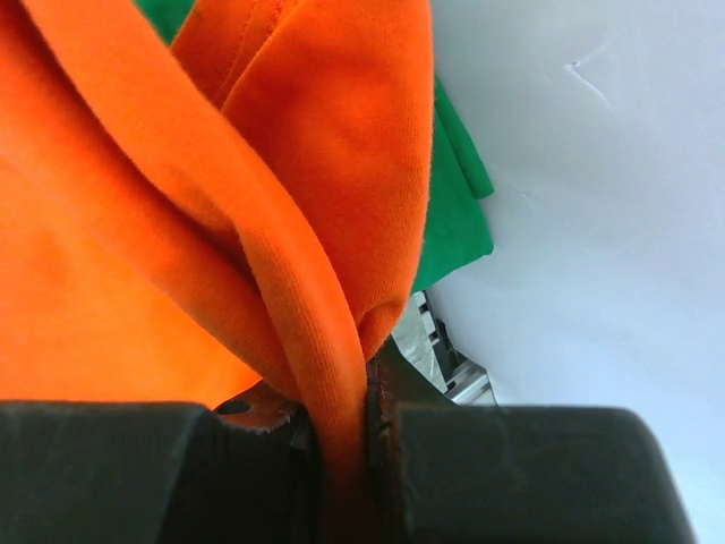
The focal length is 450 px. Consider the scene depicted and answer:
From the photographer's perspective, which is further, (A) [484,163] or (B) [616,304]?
(A) [484,163]

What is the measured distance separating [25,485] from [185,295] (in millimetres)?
65

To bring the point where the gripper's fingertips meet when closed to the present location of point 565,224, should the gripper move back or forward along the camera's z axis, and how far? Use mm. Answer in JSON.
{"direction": "forward", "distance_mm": 81}

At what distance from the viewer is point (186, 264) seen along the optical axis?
3.63 inches

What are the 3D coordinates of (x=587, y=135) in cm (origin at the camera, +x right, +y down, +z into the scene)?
(9.4, -5.9, 19.3)

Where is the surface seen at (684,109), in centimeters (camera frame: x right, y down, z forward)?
(11.1, -5.7, 15.6)

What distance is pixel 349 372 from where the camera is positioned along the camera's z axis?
3.37 inches

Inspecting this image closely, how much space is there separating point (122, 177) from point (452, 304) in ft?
1.049

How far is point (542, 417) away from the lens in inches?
1.29

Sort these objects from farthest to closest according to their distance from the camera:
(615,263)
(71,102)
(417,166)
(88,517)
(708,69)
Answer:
(615,263), (708,69), (417,166), (71,102), (88,517)

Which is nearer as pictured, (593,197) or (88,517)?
(88,517)

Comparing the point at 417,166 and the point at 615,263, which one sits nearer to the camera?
the point at 417,166

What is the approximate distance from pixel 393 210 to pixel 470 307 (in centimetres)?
26.4

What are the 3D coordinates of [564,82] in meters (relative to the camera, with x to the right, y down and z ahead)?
(0.083, -0.080, 0.189)

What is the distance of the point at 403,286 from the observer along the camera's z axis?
110mm

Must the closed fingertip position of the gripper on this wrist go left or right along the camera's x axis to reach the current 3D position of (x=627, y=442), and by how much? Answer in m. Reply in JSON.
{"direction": "right", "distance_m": 0.024}

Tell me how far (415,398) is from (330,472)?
0.065 feet

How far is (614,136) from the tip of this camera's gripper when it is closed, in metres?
0.133

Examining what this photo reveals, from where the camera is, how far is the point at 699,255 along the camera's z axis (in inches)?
7.05

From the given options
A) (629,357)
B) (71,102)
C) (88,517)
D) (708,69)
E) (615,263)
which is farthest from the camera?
(629,357)

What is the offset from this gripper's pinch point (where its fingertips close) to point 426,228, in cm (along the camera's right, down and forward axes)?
(3.8, -4.4, 11.7)

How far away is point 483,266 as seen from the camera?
0.313 meters

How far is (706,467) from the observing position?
23.5 cm

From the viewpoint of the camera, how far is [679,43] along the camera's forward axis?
147 mm

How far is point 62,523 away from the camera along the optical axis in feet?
0.094

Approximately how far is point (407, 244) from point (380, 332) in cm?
2.3

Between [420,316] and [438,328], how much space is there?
6.9 centimetres
